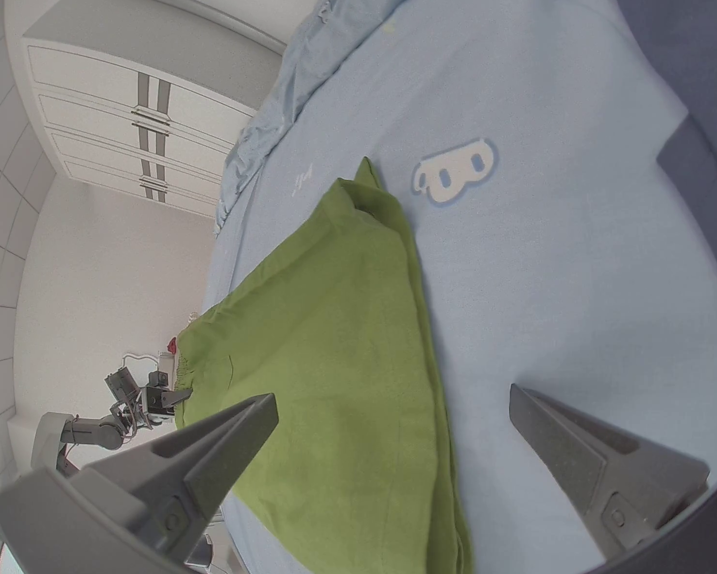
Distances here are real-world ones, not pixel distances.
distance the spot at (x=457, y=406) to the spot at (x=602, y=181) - 106 mm
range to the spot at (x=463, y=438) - 91 mm
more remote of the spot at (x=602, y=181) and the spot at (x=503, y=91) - the spot at (x=503, y=91)
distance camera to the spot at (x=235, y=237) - 658 mm
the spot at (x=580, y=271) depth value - 67 mm
